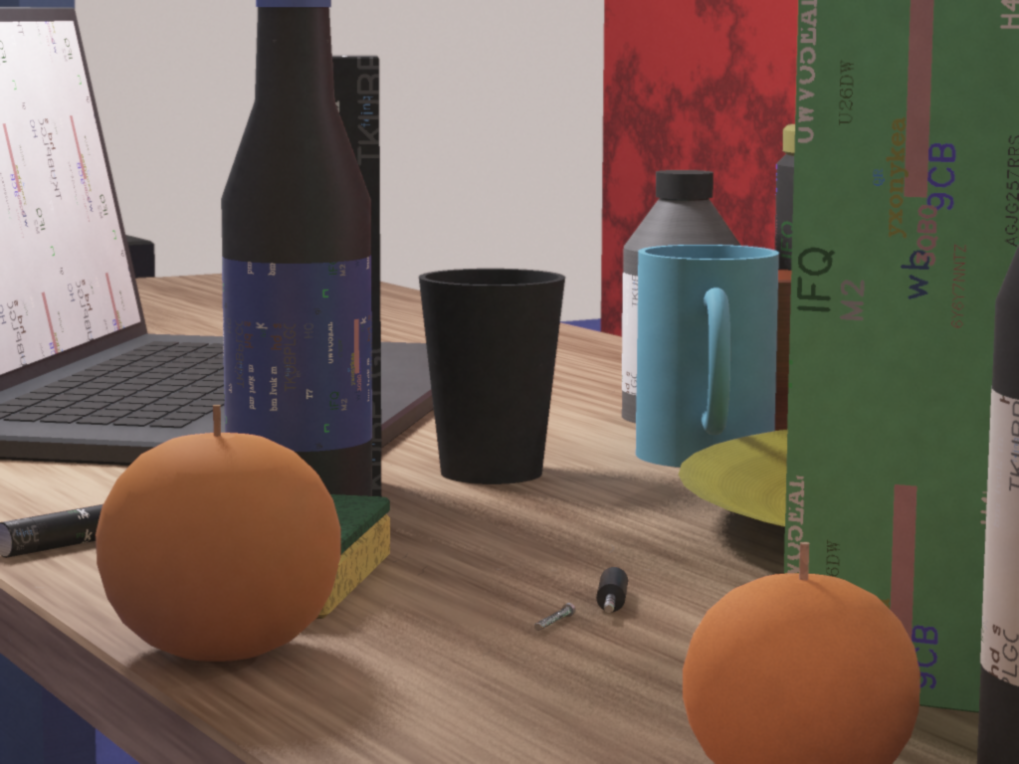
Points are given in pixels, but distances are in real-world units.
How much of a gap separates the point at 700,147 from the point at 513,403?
903 mm

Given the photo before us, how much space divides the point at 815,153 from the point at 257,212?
0.271m

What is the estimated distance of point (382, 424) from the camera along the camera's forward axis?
1.096 meters

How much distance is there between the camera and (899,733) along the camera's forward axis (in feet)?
1.952

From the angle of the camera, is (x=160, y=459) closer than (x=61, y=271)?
Yes

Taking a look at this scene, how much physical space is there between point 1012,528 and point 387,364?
2.397 ft

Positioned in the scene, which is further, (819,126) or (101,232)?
(101,232)

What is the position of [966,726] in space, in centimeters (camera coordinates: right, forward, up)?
(13.8, 67.4, -10.4)

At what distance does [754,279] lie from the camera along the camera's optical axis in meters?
1.041

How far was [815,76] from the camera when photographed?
67.5cm

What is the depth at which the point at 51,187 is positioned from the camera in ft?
4.236

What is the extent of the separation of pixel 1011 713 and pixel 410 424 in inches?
23.40

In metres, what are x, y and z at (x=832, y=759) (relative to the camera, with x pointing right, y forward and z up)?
(0.085, 0.586, -0.099)

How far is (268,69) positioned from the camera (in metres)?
0.876

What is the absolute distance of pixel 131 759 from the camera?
2544 millimetres

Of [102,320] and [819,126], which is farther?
[102,320]

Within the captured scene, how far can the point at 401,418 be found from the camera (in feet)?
3.695
